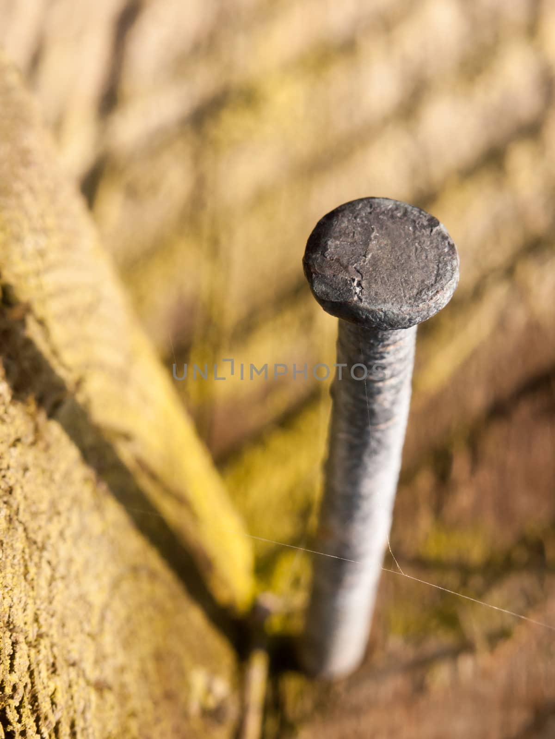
distance from pixel column 66, row 327 to the weathered nail @ column 371, row 412 is roughly 2 centimeters
From where the picture was taken, the weathered nail @ column 371, row 412 is about 5 centimeters away.
The estimated depth of pixel column 20, row 348 from the camera is 5 centimeters.
The depth of pixel column 66, row 327 is 6 centimeters.
The estimated depth of pixel column 6, row 352 from the camera is 5 centimeters.
In camera coordinates, pixel column 33, row 269 has a depth of 5 centimeters.
